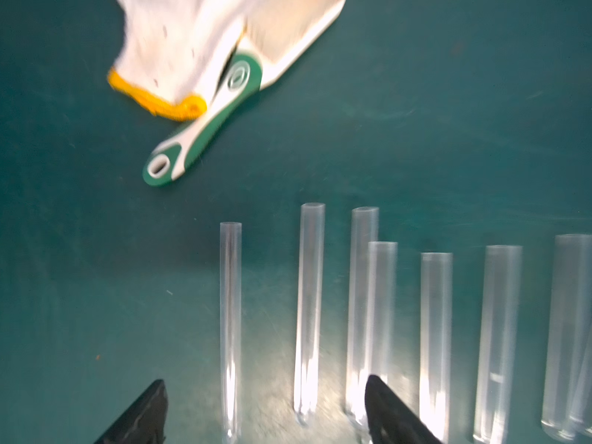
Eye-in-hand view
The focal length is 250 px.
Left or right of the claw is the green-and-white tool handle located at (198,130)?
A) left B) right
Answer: A
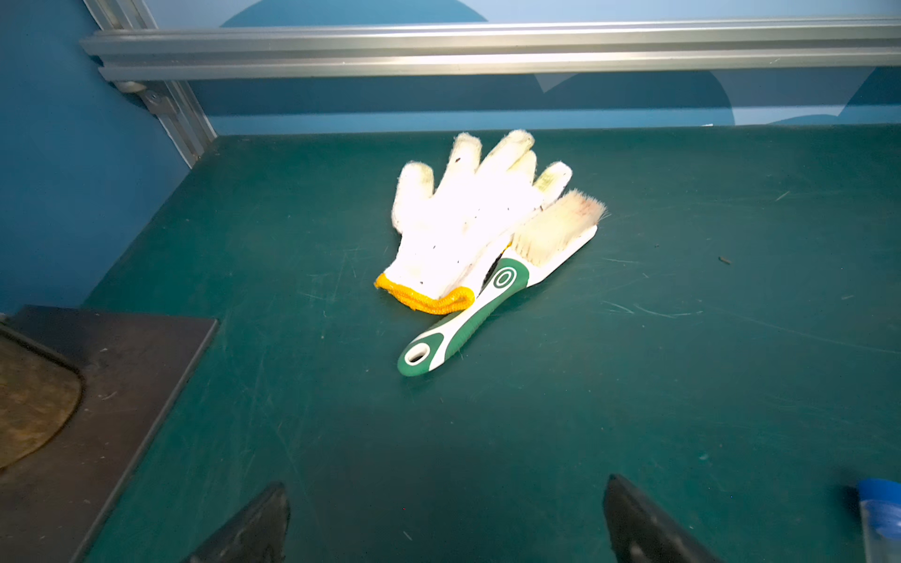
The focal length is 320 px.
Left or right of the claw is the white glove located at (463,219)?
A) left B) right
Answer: B
